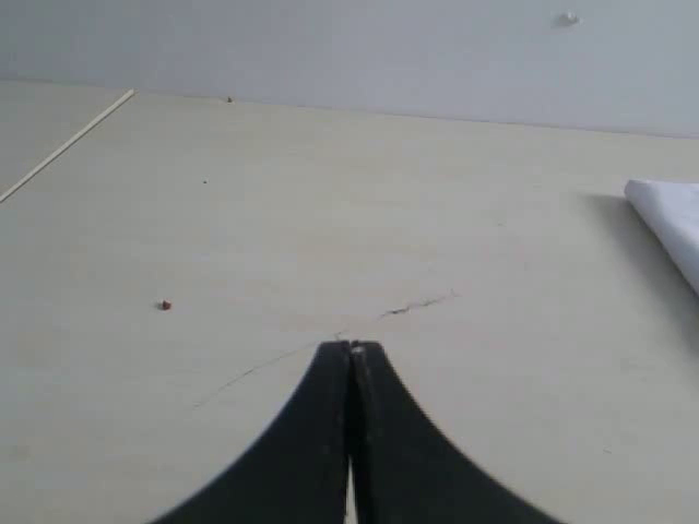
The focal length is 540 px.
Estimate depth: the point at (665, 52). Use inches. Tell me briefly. Roughly 23.2 inches from the viewpoint.
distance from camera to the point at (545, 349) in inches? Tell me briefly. I'd say 14.2 inches.
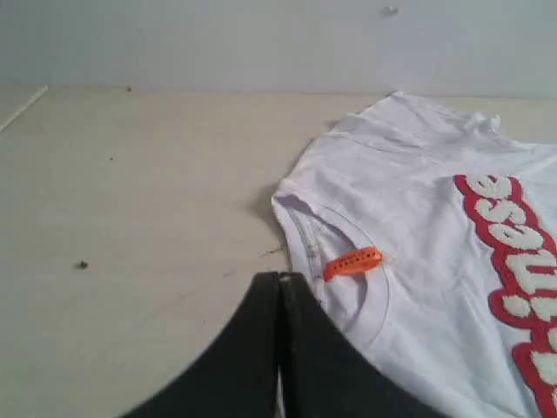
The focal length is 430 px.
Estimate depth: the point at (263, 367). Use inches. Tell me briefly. Roughly 2.8 inches from the viewpoint.
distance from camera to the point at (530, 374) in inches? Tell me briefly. I'd say 11.4 inches.
